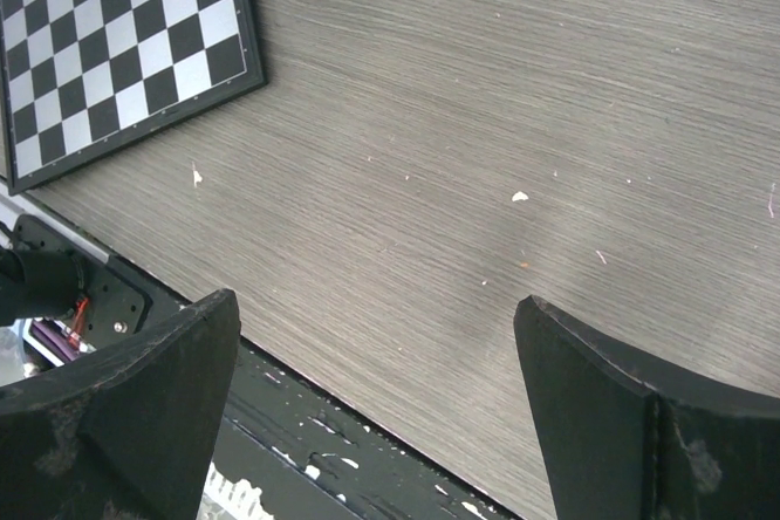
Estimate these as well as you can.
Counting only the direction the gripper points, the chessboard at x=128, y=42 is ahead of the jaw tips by 14.1 inches.
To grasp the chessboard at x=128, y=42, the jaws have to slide left.
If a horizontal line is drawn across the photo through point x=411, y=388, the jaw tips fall above it.
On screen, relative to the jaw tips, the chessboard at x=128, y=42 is higher.
